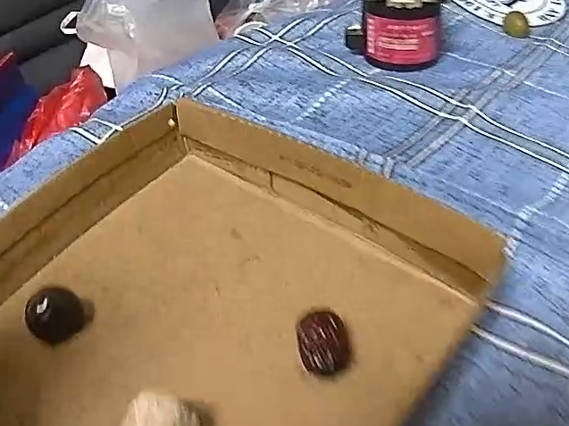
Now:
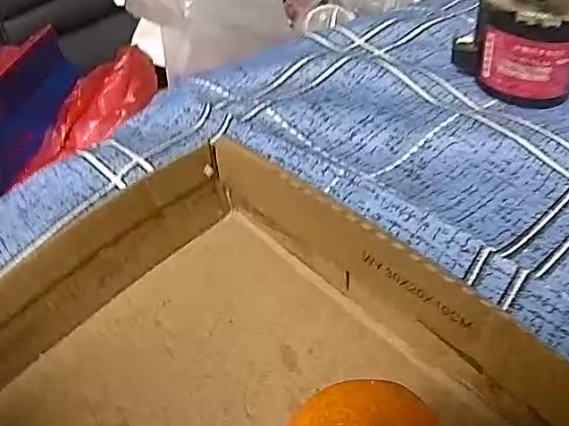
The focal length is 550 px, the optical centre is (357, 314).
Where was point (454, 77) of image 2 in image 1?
[347, 56]
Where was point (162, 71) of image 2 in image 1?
[111, 90]
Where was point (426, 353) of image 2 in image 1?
[328, 218]
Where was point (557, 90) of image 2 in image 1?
[426, 56]
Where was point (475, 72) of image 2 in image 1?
[363, 51]
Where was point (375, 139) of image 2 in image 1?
[288, 101]
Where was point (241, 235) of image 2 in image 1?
[196, 168]
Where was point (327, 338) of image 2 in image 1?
[260, 218]
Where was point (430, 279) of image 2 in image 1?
[321, 159]
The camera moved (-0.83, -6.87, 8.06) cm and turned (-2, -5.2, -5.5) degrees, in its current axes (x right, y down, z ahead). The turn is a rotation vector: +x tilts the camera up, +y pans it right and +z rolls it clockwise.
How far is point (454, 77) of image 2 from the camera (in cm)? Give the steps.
Match in image 1: (347, 56)
Lens distortion: too large to triangulate
Depth by eye ≈ 28.4 cm
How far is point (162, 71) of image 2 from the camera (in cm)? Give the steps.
Match in image 1: (111, 90)
Lens distortion: too large to triangulate
Depth by eye ≈ 62.6 cm
